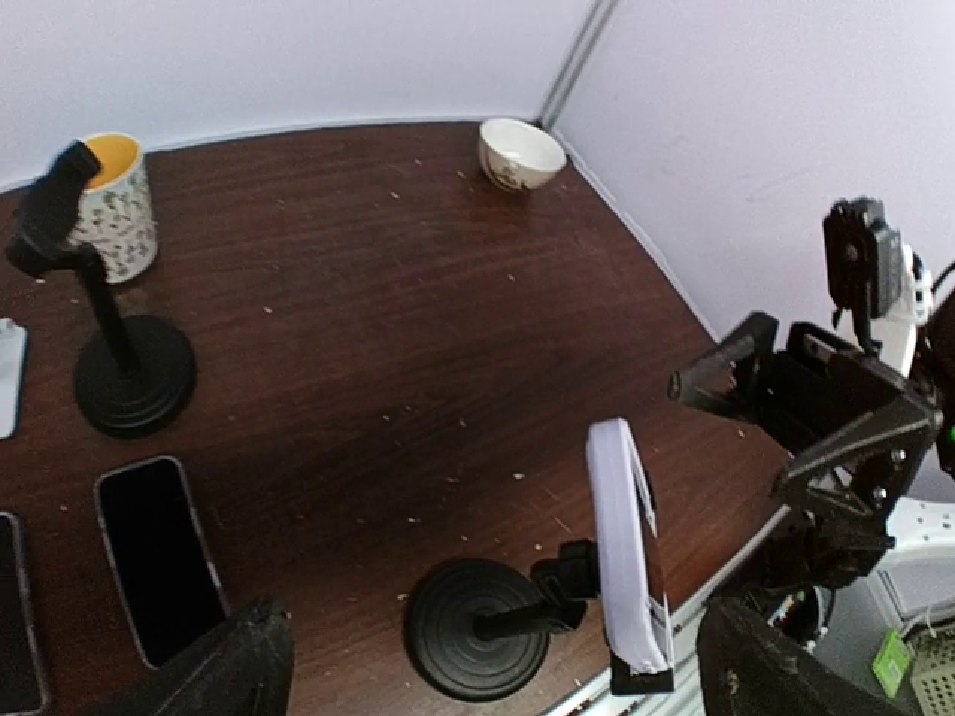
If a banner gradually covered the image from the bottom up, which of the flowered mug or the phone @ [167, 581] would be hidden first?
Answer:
The phone.
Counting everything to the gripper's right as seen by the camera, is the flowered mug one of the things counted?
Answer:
No.
